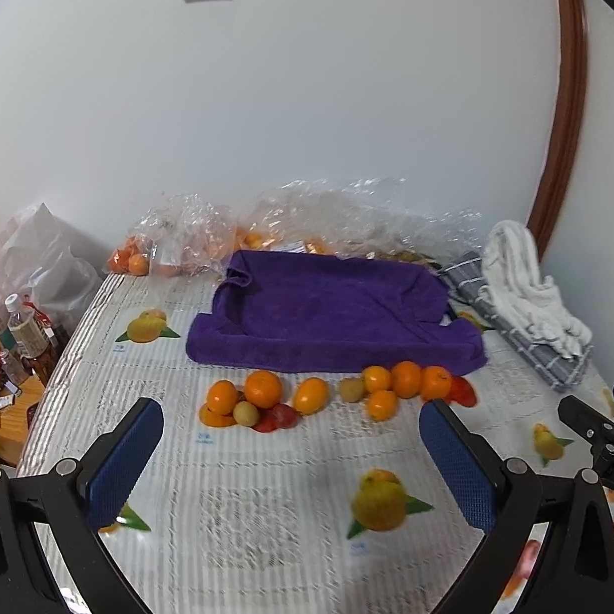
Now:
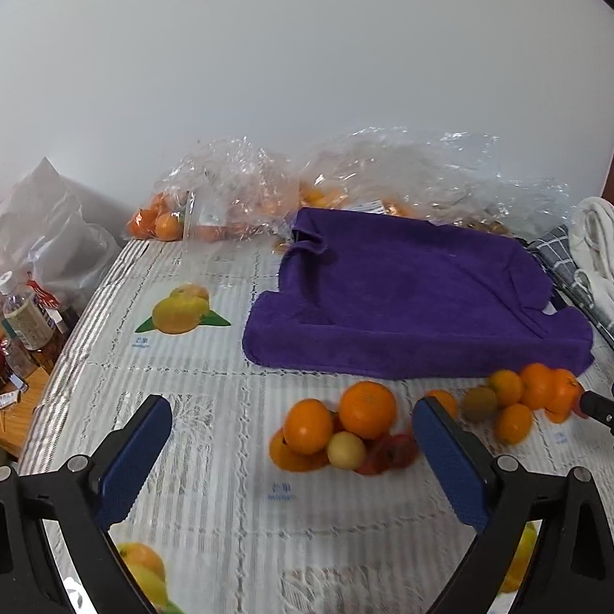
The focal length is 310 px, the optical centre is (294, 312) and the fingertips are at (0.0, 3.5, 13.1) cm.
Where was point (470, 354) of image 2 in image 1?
[350, 355]
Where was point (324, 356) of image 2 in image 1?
[238, 356]
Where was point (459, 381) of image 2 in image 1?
[341, 375]
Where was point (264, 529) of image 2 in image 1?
[192, 461]
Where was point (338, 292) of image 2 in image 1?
[256, 313]
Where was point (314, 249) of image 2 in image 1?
[241, 283]
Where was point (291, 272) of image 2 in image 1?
[221, 300]
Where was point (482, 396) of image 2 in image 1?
[352, 384]
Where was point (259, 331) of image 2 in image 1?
[195, 339]
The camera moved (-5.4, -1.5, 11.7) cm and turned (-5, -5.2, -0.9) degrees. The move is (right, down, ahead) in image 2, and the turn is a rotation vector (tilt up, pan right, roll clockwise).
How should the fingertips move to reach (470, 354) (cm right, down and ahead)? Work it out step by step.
In image 1: (350, 355)
Lens distortion: too large to triangulate
Estimated depth ≈ 21.8 cm
Right of the camera ≈ 14.2 cm
Down from the camera ≈ 3.4 cm
From the fingertips = (right, down, depth) - fingertips = (14.2, 3.4, 21.8) - (0.0, 3.5, 13.1) = (14.2, -0.1, 8.7) cm
Would closing now pinch that exact spot? no
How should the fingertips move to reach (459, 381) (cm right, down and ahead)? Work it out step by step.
In image 1: (341, 375)
Lens distortion: too large to triangulate
Estimated depth ≈ 22.8 cm
Right of the camera ≈ 13.9 cm
Down from the camera ≈ 5.8 cm
From the fingertips = (right, down, depth) - fingertips = (13.9, 5.8, 22.8) - (0.0, 3.5, 13.1) = (13.9, 2.3, 9.7) cm
Would closing now pinch that exact spot? no
